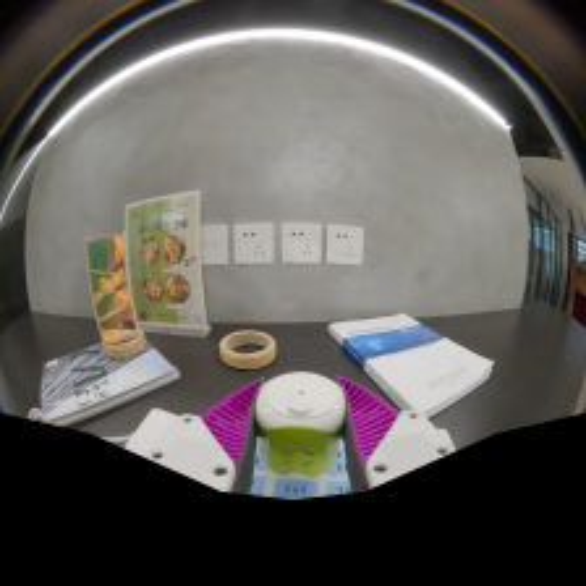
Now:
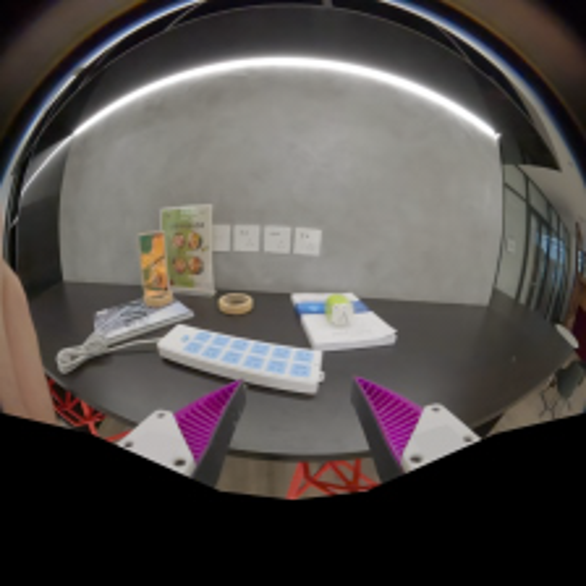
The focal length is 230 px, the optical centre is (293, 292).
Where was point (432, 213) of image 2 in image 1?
[475, 212]
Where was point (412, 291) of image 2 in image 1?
[461, 303]
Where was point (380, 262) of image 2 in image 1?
[433, 272]
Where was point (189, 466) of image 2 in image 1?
on the gripper
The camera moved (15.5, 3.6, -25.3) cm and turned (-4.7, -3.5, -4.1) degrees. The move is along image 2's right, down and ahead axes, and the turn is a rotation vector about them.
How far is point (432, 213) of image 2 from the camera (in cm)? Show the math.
Same point in image 1: (475, 212)
Lens distortion: too large to triangulate
Depth by eye ≈ 79.1 cm
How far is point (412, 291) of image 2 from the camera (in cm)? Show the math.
Same point in image 1: (461, 303)
Lens distortion: too large to triangulate
Depth by eye ≈ 90.8 cm
